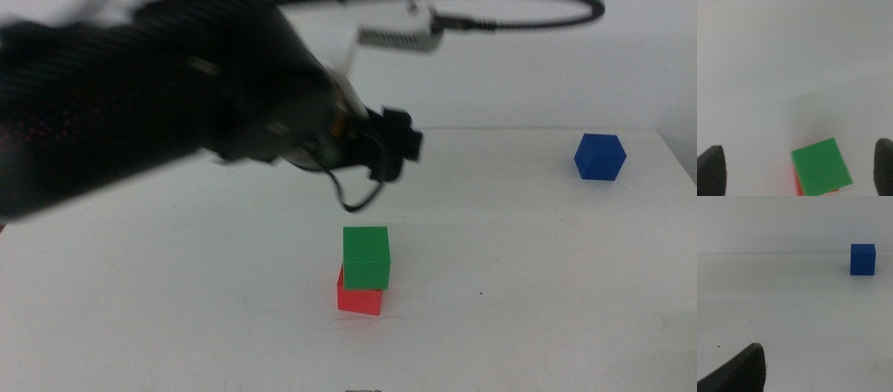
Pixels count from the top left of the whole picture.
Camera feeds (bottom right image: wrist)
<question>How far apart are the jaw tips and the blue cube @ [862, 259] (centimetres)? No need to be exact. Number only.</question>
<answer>40</answer>
